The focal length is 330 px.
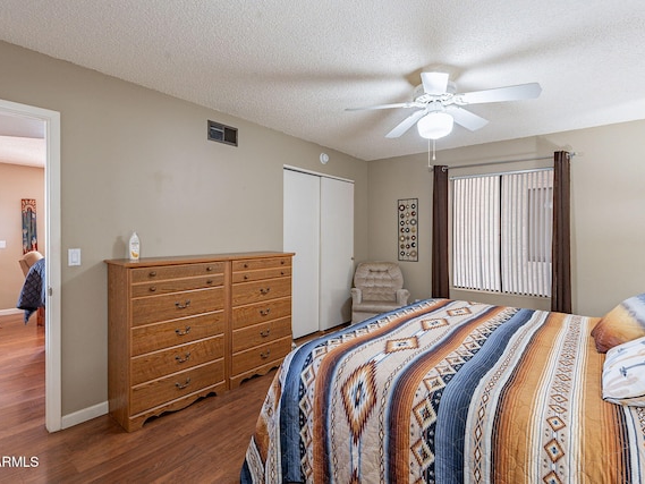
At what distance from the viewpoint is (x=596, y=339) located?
71.6 inches

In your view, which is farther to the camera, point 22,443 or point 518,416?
point 22,443

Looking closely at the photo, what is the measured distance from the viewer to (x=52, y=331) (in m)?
2.21

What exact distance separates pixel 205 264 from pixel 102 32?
1613 mm

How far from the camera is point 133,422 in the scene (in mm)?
2215

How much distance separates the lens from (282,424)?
1.60 metres

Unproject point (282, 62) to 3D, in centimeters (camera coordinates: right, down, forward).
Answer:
(-27, -124, 227)

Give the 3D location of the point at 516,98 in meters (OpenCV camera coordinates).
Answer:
(1.22, -0.90, 2.08)

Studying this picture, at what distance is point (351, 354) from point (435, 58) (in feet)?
6.39

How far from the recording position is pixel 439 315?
2.30m

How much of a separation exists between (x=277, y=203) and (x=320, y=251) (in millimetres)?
971

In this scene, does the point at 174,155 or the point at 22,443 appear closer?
the point at 22,443

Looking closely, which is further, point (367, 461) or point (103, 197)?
point (103, 197)

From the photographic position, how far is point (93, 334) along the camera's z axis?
2.40 m

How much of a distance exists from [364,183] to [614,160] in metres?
2.95

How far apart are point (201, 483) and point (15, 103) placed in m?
2.54

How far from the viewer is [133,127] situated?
2.59 meters

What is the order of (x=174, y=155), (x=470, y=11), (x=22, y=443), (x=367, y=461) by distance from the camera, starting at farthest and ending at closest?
(x=174, y=155) > (x=22, y=443) > (x=470, y=11) > (x=367, y=461)

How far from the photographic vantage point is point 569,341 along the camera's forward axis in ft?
6.16

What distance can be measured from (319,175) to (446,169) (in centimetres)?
170

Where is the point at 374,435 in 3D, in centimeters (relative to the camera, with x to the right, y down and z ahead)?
(21, 79, 134)

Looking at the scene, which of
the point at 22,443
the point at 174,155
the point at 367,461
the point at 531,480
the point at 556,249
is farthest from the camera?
the point at 556,249

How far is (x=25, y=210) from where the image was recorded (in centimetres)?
539
